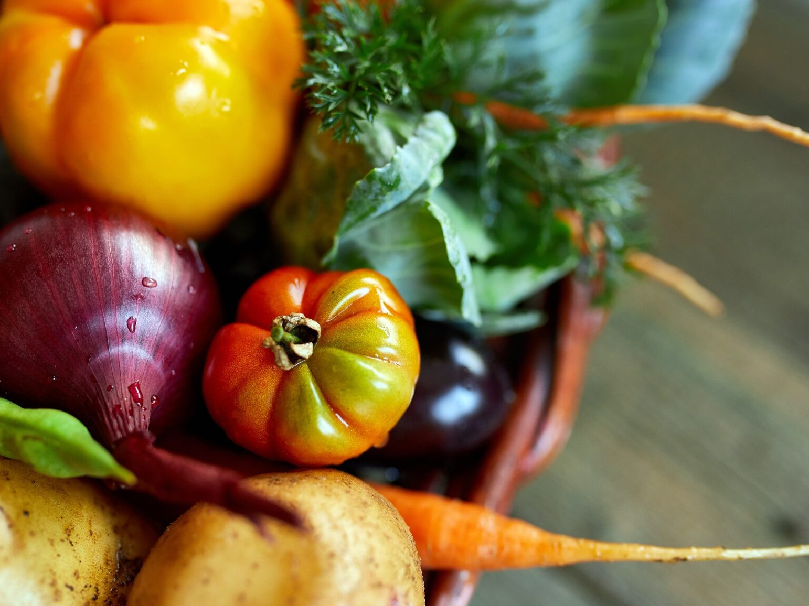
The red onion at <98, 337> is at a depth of 29 cm.
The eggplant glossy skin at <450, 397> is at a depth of 34 cm.
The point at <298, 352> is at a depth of 28 cm.
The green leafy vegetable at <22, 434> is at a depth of 26 cm.
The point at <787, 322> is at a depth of 45 cm.
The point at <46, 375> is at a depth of 29 cm.
